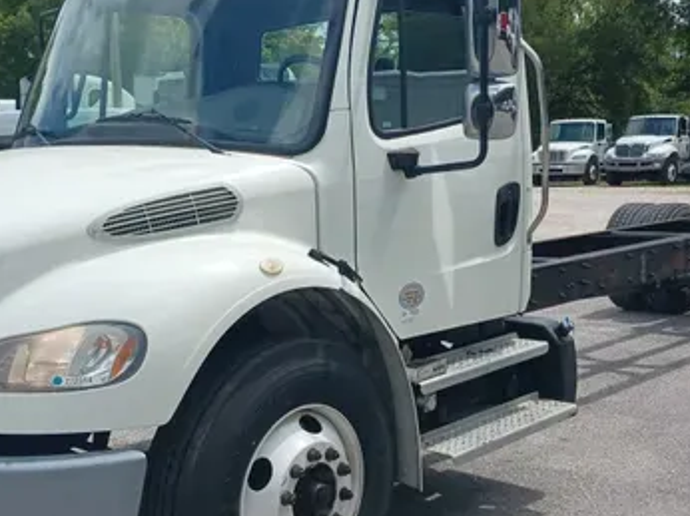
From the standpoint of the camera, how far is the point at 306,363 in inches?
157

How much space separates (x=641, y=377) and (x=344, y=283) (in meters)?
4.75

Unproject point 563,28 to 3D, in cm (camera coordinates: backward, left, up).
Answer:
(-4977, -922, 968)

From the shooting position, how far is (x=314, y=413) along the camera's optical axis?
4087mm

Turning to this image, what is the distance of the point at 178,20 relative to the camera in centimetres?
472

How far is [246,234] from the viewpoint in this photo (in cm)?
408

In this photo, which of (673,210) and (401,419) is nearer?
(401,419)

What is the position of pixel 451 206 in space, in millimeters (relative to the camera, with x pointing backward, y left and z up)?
(-4924, -446, 216)

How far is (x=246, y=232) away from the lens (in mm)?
4095

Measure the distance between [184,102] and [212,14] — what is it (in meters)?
0.36

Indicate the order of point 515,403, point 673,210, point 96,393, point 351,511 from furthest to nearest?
point 673,210, point 515,403, point 351,511, point 96,393

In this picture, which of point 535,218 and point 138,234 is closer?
point 138,234

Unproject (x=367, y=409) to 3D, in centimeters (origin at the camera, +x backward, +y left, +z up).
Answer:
(-424, -8, -55)

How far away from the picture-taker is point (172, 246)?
386 centimetres

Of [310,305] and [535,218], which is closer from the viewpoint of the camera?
[310,305]

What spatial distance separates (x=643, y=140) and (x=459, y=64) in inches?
1193

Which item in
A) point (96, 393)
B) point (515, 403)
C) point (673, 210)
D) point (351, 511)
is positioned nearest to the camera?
point (96, 393)

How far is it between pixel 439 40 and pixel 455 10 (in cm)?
19

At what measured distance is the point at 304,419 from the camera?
408 cm

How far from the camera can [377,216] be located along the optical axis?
4.57 m

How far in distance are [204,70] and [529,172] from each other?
1.62 meters

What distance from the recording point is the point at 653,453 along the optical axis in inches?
254

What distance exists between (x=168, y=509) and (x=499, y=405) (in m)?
2.07
